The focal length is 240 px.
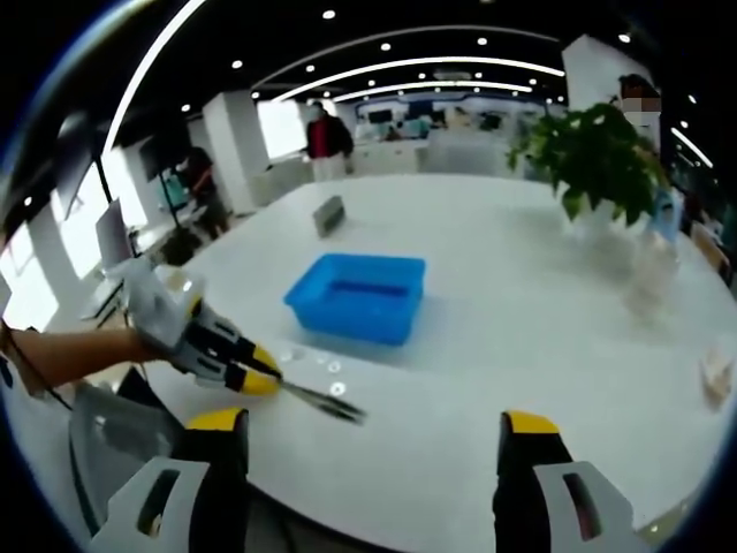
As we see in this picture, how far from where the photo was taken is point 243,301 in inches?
16.68

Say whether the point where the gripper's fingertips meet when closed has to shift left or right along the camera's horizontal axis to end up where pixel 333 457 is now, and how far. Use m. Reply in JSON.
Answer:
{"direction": "left", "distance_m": 0.041}

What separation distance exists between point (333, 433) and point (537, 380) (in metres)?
0.227

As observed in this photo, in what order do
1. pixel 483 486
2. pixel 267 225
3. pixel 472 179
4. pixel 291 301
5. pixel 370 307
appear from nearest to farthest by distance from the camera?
pixel 483 486, pixel 291 301, pixel 370 307, pixel 267 225, pixel 472 179

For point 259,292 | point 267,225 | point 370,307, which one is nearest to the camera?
point 370,307

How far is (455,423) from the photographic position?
20.4cm

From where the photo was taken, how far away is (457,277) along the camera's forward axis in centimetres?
37.9

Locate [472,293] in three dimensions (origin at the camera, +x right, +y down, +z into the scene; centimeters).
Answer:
(15.1, -0.2, 34.4)

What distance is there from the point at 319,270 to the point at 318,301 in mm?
49

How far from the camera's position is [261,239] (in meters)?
0.665

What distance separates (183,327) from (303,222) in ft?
1.928

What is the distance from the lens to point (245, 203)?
3.696m

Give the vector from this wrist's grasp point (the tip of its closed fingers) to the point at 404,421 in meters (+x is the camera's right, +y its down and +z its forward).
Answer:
(0.028, 0.063, 0.091)

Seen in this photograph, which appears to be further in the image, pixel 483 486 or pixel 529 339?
pixel 529 339

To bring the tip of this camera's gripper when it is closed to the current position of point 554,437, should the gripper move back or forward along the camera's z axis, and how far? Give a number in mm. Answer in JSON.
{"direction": "back", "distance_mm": 60}

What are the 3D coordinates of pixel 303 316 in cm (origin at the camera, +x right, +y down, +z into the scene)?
(-9.2, 2.9, 32.0)

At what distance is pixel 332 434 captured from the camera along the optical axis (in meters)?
0.214

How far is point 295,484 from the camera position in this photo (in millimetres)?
172

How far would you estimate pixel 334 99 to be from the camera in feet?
15.456

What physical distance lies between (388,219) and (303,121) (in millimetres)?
6294

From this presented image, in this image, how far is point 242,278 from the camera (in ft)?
1.635

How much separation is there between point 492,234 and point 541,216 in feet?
0.753

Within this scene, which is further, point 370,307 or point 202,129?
point 202,129

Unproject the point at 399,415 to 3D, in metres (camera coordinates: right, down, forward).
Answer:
(0.027, 0.121, 0.223)

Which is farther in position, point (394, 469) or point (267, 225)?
point (267, 225)

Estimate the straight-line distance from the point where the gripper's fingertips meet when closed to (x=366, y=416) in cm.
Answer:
11.9

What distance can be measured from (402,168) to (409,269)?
8.444ft
